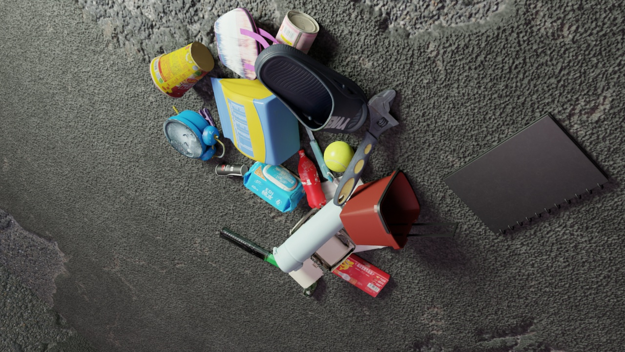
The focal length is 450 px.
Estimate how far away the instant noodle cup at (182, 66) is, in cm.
97.9
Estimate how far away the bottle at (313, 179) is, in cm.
103.0
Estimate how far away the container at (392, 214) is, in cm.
91.3
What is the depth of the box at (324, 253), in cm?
112.7
